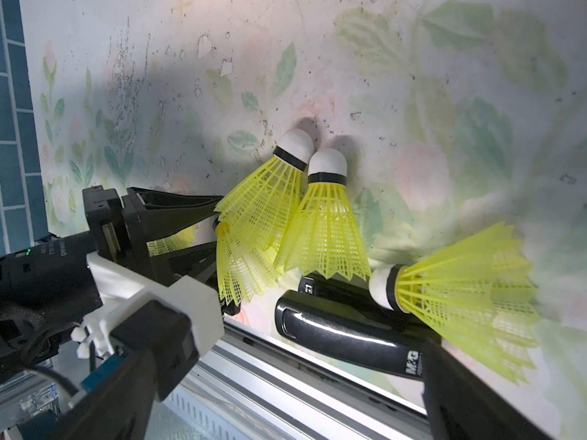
fingertip-to-black stapler at (x=342, y=330) lateral offset:
Right by 39 mm
end effector advance needed to reach the black stapler at (x=342, y=330):
61 mm
